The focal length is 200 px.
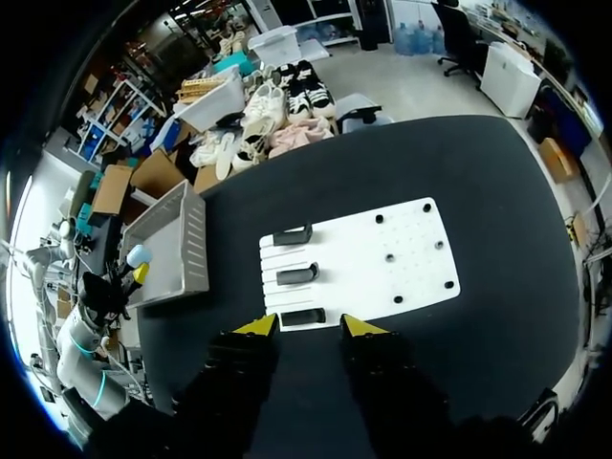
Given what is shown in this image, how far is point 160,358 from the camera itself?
35.7cm

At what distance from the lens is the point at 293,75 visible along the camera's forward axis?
31.82 inches

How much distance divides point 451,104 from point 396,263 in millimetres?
1877

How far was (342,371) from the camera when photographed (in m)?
0.253

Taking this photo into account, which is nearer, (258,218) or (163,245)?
(258,218)

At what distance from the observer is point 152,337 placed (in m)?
0.383

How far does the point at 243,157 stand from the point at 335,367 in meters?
0.736

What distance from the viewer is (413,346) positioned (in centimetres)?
23.5

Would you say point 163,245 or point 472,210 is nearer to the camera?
point 472,210

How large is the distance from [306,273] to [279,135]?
60.5cm

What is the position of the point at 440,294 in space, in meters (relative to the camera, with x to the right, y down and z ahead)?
(0.186, 0.077, 0.238)

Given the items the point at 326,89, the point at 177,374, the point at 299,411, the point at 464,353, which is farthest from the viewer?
the point at 326,89

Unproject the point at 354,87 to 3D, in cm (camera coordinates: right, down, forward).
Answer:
(41.5, -144.3, 147.4)

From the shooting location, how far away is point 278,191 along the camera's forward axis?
0.375 meters

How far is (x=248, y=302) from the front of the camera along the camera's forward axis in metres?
0.328

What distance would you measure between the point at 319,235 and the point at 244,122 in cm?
73.6

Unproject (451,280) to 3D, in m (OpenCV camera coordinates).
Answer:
(0.206, 0.059, 0.237)

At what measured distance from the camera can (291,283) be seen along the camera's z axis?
0.287 meters

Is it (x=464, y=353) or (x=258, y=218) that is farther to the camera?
(x=258, y=218)

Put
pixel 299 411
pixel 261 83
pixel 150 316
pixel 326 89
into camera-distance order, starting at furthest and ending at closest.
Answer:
pixel 261 83 → pixel 326 89 → pixel 150 316 → pixel 299 411

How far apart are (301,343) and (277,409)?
0.477 ft

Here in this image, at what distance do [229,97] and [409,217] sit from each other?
3.512ft

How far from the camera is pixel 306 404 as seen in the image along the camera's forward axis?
9.80 inches
